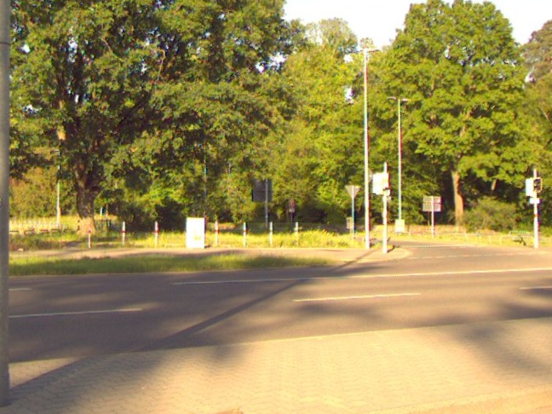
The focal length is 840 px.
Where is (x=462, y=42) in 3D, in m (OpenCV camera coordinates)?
(16.27, -14.46, 82.20)

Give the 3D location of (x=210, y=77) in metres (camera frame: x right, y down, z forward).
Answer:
(-3.03, -5.73, 38.89)

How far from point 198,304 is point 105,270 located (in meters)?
7.03

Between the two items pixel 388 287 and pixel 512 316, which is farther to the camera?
pixel 388 287

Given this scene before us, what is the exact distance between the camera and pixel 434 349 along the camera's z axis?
8.04 m

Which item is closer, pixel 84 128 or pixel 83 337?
pixel 83 337

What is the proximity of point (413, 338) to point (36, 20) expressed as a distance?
37.0 meters

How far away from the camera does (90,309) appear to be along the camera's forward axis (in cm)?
1074

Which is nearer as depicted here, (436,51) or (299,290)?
(299,290)

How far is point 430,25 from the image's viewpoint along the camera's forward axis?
268 ft

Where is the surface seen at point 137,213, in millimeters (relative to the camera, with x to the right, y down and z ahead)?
(-8866, 421, 53624)

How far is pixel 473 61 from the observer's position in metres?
79.4

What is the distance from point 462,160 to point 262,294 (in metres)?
68.8

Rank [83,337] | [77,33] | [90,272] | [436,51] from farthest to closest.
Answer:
1. [436,51]
2. [77,33]
3. [90,272]
4. [83,337]

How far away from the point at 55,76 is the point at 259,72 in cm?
1029

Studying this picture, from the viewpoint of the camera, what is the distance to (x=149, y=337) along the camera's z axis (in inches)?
334

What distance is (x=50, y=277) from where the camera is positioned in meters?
15.5

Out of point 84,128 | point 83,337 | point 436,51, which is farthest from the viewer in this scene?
point 436,51

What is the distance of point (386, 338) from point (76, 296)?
5422mm

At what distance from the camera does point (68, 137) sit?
1565 inches

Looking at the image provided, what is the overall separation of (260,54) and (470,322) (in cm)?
3338

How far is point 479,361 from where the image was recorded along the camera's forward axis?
7720 mm

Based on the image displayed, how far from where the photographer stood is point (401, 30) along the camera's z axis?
8293 centimetres
